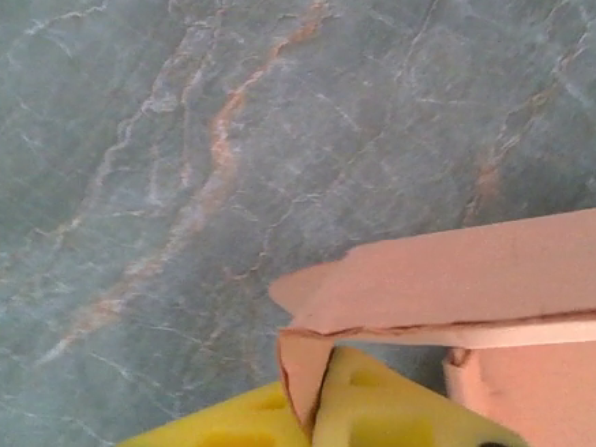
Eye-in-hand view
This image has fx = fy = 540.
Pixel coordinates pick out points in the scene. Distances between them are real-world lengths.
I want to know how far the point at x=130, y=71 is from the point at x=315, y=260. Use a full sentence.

Measured in 3D, the distance from the point at x=130, y=71 to the point at x=315, y=260 is 0.103 m.

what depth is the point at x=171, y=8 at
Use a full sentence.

As far as I can tell, the point at x=171, y=8 is 0.209 m from the camera.

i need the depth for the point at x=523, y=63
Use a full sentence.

The range from the camera to the point at x=523, y=63 is 0.235 m.

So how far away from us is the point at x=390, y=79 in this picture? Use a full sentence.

Relative to the camera, the point at x=390, y=79 sits at a depth of 0.223 m.

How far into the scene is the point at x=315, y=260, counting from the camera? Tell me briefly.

The point at x=315, y=260 sits 0.212 m from the camera.

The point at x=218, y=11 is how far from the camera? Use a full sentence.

From the viewpoint of this photo, the point at x=218, y=11 is 0.212 m away.

